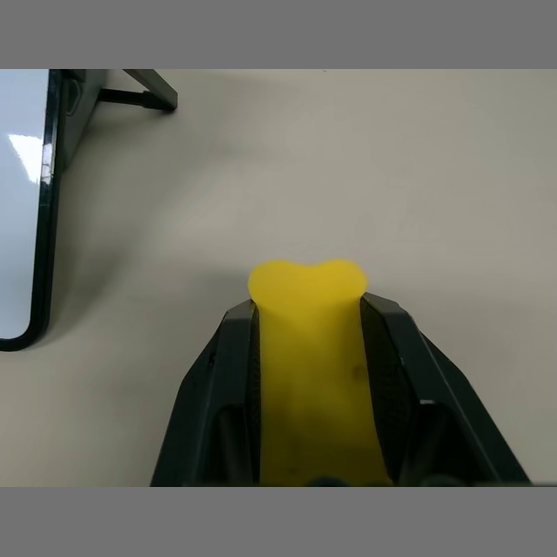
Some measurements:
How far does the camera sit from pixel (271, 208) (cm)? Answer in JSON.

{"value_cm": 13.4}

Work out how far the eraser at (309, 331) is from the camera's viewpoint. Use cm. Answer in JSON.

{"value_cm": 9.2}

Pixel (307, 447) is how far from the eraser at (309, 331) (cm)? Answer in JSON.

{"value_cm": 2.8}

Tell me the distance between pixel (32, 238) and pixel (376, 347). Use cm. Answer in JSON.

{"value_cm": 10.5}

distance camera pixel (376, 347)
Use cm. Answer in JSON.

{"value_cm": 8.0}

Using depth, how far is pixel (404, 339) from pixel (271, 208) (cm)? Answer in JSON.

{"value_cm": 8.0}

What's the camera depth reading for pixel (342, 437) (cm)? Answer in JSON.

{"value_cm": 8.1}

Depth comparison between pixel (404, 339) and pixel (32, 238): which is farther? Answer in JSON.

{"value": "pixel (32, 238)"}

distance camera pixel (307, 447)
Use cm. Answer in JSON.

{"value_cm": 8.0}

